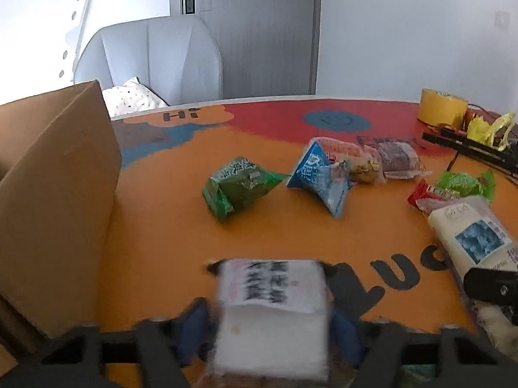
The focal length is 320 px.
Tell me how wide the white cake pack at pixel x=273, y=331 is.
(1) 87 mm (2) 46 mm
(2) 46 mm
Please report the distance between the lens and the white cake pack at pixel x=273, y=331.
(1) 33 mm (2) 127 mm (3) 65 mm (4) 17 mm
(2) 127 mm
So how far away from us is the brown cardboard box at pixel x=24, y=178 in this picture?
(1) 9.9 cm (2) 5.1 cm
(1) 9.9 cm
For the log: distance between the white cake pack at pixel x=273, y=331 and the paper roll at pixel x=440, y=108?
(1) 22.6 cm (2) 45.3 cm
(2) 45.3 cm
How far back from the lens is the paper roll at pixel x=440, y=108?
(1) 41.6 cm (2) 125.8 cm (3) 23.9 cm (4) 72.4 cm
(1) 41.6 cm
